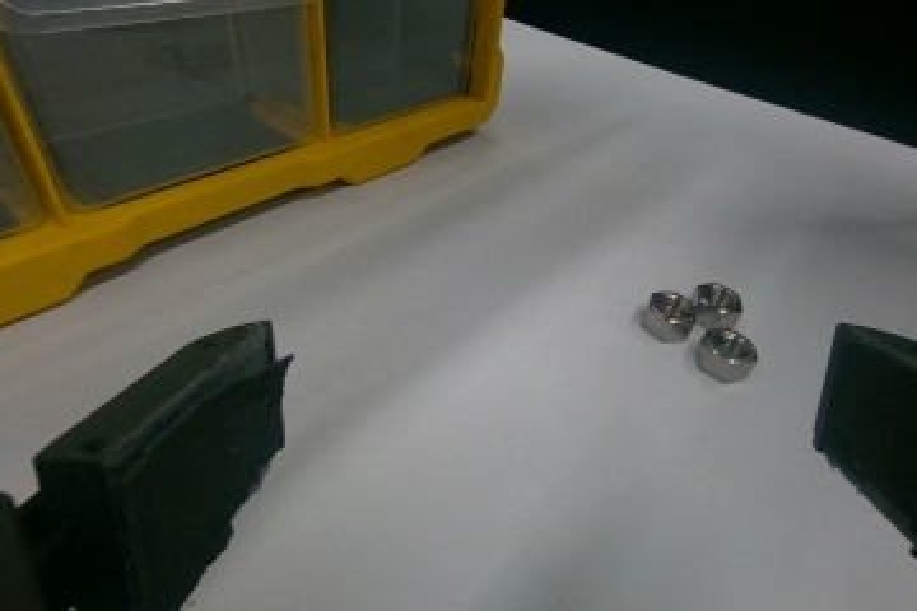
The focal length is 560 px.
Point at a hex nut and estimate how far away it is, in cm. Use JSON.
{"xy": [719, 304], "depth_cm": 24.8}
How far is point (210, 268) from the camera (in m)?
0.237
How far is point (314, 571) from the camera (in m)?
0.152
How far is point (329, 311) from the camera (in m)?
0.228
